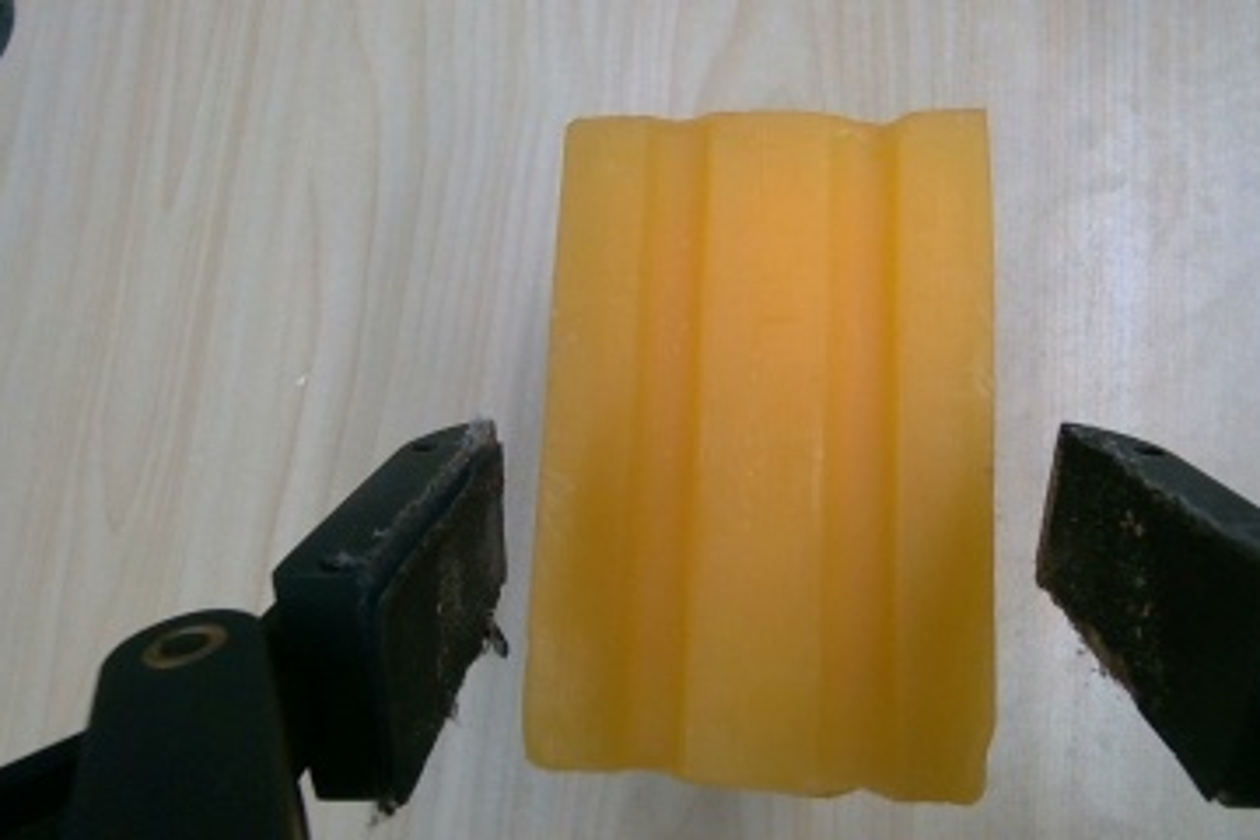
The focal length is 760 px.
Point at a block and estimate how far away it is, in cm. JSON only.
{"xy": [761, 474], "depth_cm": 11.5}
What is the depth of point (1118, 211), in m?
0.201
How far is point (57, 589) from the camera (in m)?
0.221
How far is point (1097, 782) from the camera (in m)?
0.183
